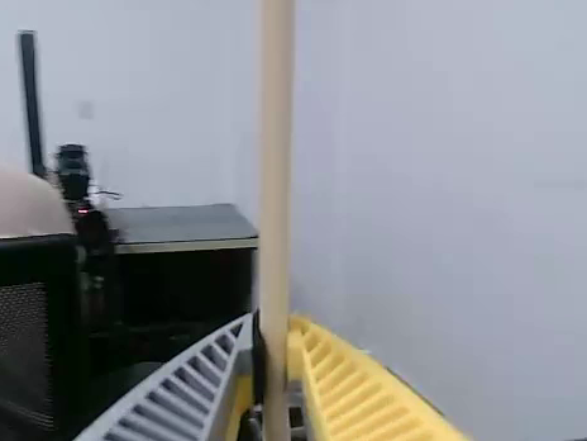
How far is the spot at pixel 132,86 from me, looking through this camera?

1.62 m

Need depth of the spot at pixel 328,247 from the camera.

1.52 m

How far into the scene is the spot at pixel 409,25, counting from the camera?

1.12 m

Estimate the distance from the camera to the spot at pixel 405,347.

1.20 m

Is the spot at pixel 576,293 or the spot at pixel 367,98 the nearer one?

the spot at pixel 576,293

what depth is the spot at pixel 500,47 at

0.89 m

